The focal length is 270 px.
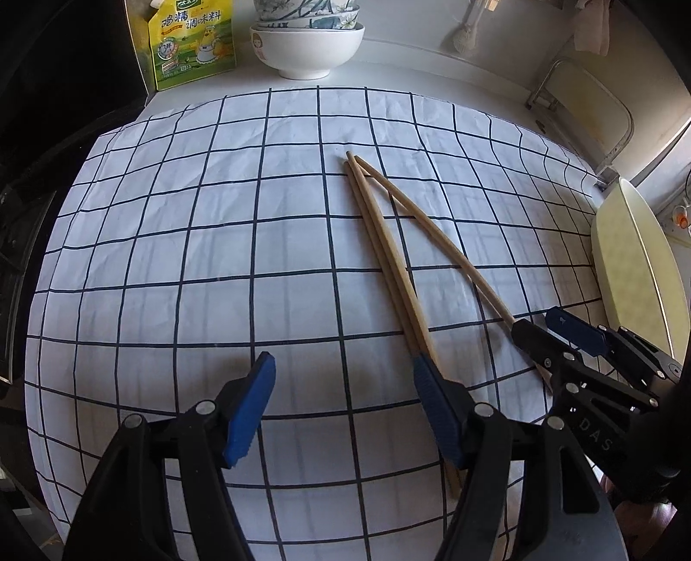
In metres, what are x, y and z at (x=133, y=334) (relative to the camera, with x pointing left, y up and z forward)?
(0.131, -0.028, 0.123)

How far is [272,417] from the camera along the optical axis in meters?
0.120

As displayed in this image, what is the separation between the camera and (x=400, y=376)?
0.136m

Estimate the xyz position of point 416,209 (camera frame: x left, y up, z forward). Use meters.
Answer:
(-0.050, 0.057, 0.176)

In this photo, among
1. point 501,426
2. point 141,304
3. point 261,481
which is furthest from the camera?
point 141,304

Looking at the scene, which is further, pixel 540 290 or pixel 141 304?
pixel 540 290

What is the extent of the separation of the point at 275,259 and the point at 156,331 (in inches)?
3.40

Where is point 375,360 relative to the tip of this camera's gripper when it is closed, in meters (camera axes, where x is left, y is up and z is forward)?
(-0.017, -0.003, 0.007)

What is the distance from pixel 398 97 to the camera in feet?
0.700

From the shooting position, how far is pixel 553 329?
0.153 metres

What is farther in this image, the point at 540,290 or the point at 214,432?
the point at 540,290

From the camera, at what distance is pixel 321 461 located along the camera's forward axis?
115mm

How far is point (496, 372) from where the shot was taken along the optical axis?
144mm

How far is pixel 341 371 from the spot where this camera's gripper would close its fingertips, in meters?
0.009

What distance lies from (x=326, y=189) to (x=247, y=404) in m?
0.146

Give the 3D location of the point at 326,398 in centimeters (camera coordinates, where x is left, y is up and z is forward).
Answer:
(1.0, -5.6, 12.7)

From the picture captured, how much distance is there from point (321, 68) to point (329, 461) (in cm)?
36.4

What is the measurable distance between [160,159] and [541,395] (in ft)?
1.196

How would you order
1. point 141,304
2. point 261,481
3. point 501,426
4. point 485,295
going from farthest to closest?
1. point 485,295
2. point 141,304
3. point 261,481
4. point 501,426

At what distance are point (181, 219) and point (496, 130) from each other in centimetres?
32.5

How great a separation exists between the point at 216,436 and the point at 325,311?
9.0cm

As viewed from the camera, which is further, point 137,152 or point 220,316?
point 137,152

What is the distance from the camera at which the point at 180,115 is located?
188 millimetres

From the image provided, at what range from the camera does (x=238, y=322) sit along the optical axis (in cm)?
13.6

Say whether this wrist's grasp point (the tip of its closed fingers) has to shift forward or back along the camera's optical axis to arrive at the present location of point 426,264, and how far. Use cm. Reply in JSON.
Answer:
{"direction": "forward", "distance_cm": 3.4}

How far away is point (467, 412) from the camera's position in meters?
0.074

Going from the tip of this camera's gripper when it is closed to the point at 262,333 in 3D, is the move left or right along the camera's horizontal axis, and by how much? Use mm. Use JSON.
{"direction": "left", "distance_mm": 44}
